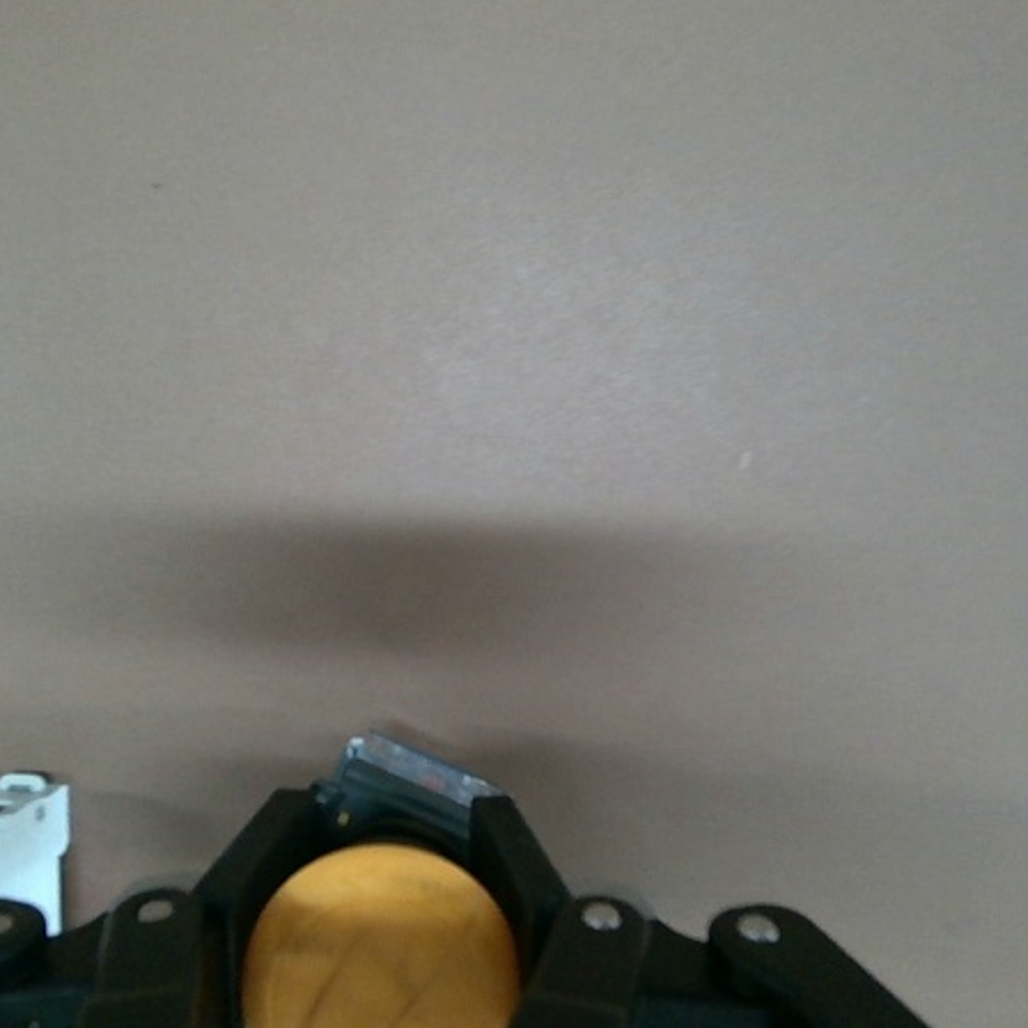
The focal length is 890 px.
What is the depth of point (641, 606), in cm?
21.1
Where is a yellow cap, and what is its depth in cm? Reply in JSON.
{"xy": [384, 962], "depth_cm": 11.7}
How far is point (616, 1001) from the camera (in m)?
0.097
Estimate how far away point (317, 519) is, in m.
0.214
